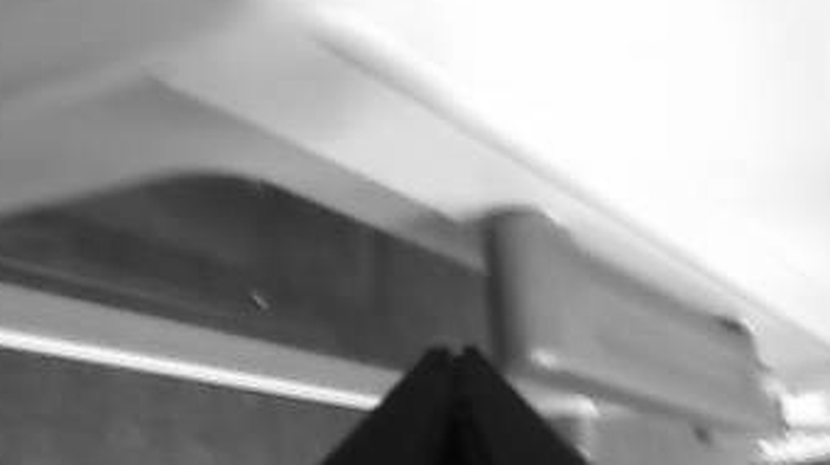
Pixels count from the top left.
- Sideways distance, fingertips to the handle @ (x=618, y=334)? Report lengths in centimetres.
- 3.0 centimetres right
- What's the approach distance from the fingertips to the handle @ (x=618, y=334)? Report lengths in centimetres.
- 8.0 centimetres
